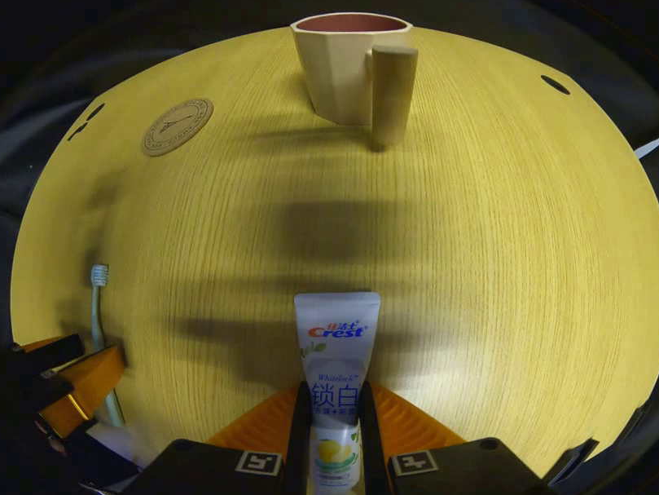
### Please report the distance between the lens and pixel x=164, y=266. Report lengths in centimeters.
17.4 cm from the camera.

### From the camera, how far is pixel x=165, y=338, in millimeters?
I'd say 158 mm.

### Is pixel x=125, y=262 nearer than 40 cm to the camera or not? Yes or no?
Yes

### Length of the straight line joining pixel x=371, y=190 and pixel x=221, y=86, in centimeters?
approx 24.7 cm

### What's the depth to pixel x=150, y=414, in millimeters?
Approximately 140 mm.

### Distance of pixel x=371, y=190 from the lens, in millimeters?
Close to 172 mm.

